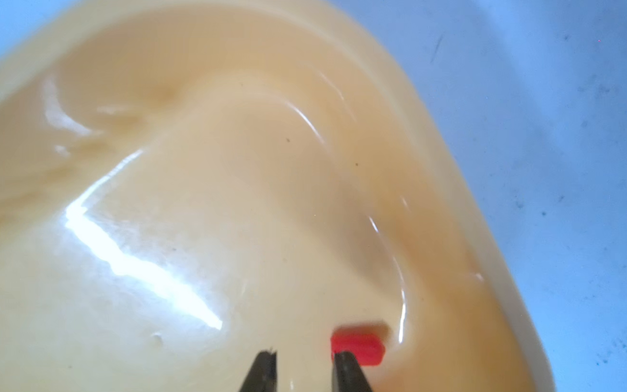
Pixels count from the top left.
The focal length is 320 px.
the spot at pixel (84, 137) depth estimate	114 millimeters.
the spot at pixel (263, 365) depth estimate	87 millimeters.
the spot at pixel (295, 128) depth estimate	124 millimeters.
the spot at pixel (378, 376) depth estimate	159 millimeters.
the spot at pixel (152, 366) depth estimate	143 millimeters.
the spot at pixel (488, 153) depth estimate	139 millimeters.
